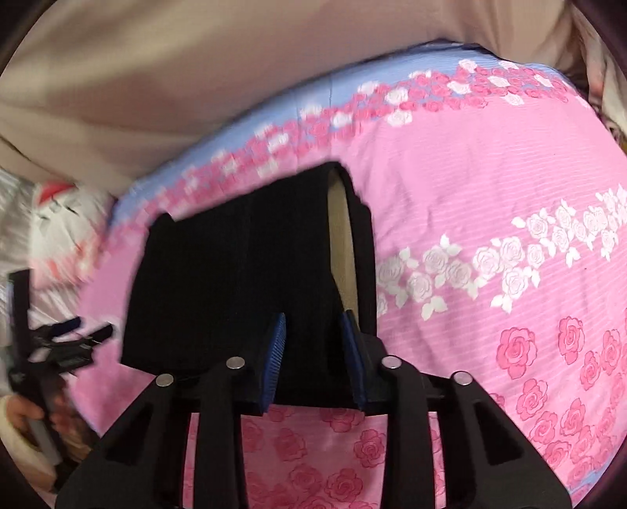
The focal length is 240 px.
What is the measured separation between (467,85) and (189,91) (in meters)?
0.460

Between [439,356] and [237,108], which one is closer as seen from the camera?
[439,356]

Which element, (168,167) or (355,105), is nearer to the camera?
(355,105)

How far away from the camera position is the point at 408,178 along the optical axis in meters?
0.200

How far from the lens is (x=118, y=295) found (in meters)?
0.360

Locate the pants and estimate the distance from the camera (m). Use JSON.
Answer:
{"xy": [235, 274], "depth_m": 0.196}

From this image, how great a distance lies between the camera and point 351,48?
1.003 feet

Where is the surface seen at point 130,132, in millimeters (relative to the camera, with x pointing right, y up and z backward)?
(-429, 290, -396)

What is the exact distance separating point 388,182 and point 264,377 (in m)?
0.193

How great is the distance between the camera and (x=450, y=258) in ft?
0.505

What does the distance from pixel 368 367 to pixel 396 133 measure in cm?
24.4

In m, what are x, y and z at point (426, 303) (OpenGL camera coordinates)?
(0.079, -0.034, -0.149)

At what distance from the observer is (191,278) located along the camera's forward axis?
21.7 centimetres

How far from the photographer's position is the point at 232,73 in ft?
1.011

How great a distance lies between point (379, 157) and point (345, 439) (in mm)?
252

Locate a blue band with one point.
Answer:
(243,145)

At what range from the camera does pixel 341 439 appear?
131mm

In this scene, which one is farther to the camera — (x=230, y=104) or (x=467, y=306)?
(x=230, y=104)

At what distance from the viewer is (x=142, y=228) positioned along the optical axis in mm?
421
